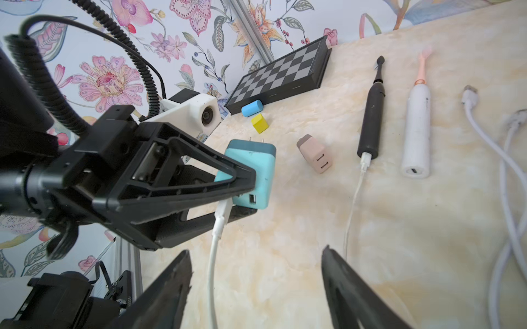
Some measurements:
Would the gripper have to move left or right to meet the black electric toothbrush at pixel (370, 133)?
right
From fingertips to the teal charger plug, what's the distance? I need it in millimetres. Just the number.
70
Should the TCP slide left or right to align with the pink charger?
right
